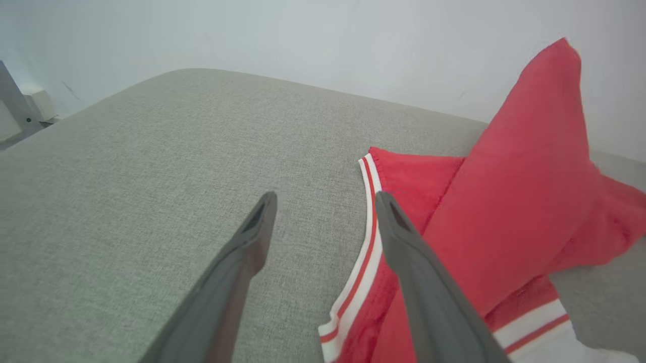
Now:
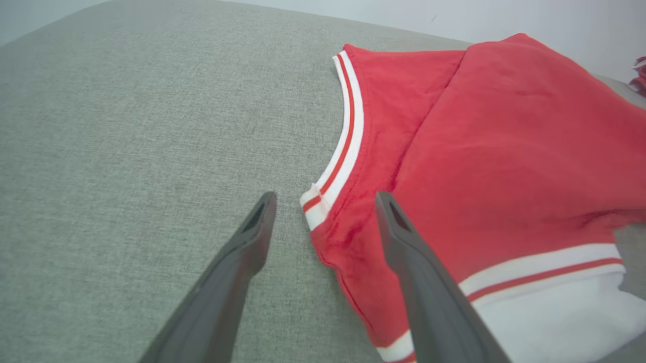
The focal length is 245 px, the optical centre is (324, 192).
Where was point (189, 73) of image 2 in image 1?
[234, 166]
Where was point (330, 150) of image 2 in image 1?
[352, 260]
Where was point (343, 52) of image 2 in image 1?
[368, 155]
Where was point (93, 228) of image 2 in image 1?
[136, 323]
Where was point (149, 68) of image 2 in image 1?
[201, 158]
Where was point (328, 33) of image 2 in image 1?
[360, 122]
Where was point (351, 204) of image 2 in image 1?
[367, 327]
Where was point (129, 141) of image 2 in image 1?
[177, 235]
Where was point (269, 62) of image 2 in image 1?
[304, 157]
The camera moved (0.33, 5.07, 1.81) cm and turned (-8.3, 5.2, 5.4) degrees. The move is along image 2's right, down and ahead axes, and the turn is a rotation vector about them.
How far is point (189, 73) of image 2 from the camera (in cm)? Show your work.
Same point in image 1: (234, 166)
Lens distortion: small
Without the rotation = (234, 166) rotated by (8.3, -5.2, -5.4) degrees = (201, 138)
Disparity in y = 138 − 73 = 65 px
Pixels from centre = 138 − 192 = -54 px
Depth = (focal length × move down − pixels from centre × move ahead) ÷ disparity = (245 × 5.07 − (-54) × 1.81) ÷ 65 = (1242.15 − (-97.74)) ÷ 65 = 1339.89 ÷ 65 = 20.6 cm
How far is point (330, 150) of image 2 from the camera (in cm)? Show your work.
Same point in image 1: (352, 260)
Lens distortion: small
Without the rotation = (352, 260) rotated by (8.3, -5.2, -5.4) degrees = (334, 221)
Disparity in y = 221 − 150 = 71 px
Pixels from centre = 221 − 192 = 29 px
Depth = (focal length × move down − pixels from centre × move ahead) ÷ disparity = (245 × 5.07 − 29 × 1.81) ÷ 71 = (1242.15 − 52.49) ÷ 71 = 1189.66 ÷ 71 = 16.8 cm
